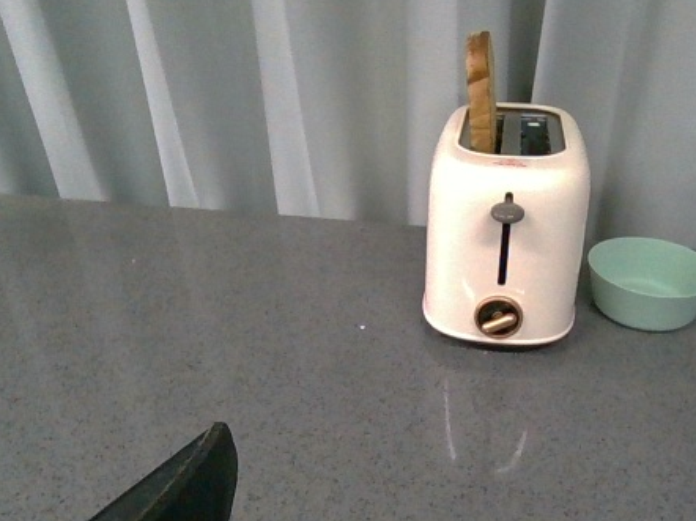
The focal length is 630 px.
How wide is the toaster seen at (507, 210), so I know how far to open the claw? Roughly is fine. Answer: Around 0.12 meters, I'd say.
